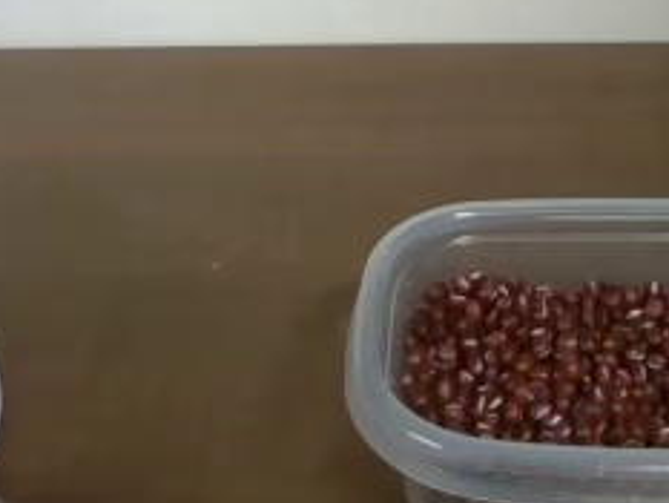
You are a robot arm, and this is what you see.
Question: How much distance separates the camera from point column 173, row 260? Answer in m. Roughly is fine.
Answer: That's 0.44 m.

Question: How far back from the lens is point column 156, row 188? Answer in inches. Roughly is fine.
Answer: It's about 19 in away.

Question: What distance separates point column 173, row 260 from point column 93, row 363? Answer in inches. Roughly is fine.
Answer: About 3 in apart.

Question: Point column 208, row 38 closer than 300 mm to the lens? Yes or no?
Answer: No

